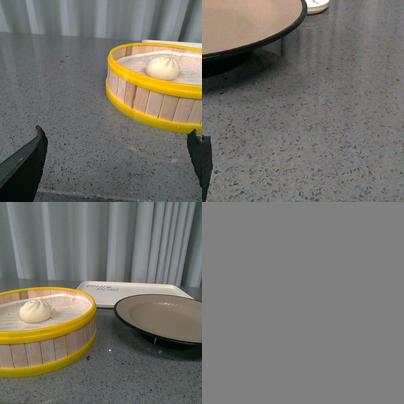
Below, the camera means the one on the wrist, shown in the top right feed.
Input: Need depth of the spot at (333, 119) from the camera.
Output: 232 mm from the camera.
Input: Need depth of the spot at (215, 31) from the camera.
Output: 303 mm from the camera.
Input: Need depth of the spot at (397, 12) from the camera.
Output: 433 mm from the camera.
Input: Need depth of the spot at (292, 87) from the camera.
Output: 266 mm from the camera.
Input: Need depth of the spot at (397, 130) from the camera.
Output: 223 mm from the camera.
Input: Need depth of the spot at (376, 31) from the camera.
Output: 373 mm from the camera.
